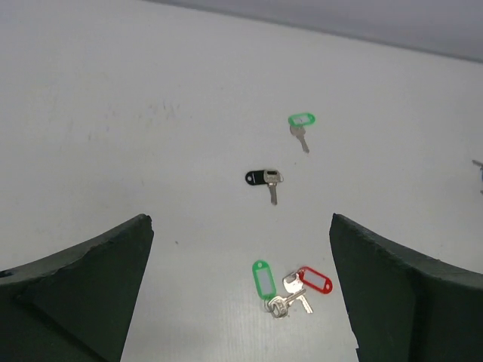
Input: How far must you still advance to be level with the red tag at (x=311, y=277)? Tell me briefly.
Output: The red tag at (x=311, y=277): 70 millimetres.
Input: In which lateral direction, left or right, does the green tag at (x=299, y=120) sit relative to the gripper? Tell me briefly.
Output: Right, judging by the image.
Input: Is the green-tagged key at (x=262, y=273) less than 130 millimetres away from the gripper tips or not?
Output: Nope
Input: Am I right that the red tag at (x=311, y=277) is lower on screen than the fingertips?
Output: Yep.
